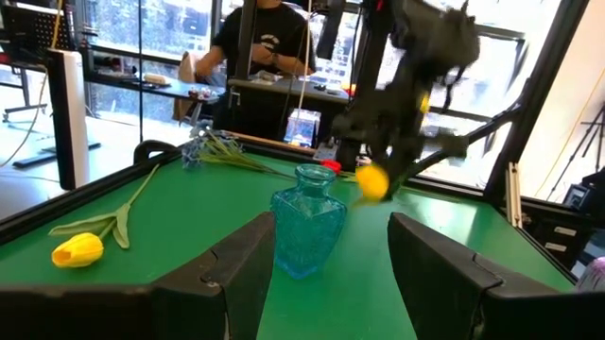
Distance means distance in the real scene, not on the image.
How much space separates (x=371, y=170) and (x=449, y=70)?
0.503 feet

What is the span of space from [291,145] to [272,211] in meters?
0.525

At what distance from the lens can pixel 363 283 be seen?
0.381m

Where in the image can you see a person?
(265,47)

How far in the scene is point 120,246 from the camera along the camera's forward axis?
364 mm

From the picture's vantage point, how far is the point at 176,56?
3.112 metres

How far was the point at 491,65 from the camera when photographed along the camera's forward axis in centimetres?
307.0

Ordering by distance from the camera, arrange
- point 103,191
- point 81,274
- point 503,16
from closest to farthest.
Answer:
1. point 81,274
2. point 103,191
3. point 503,16

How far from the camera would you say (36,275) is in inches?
11.96

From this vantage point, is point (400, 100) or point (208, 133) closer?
point (400, 100)

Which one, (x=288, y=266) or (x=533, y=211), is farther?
(x=533, y=211)

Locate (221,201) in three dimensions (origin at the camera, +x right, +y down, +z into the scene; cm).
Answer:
(-14.2, 4.9, 52.1)

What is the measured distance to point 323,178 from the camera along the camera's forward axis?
0.336m

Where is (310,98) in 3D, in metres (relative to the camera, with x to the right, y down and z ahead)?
(0.019, -0.267, 1.108)

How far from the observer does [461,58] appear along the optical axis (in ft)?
1.158

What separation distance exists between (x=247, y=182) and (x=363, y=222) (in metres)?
0.241

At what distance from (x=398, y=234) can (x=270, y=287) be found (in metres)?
0.043

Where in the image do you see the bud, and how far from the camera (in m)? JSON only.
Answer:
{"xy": [371, 182], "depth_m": 0.402}

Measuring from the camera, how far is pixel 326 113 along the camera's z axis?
1.115 meters
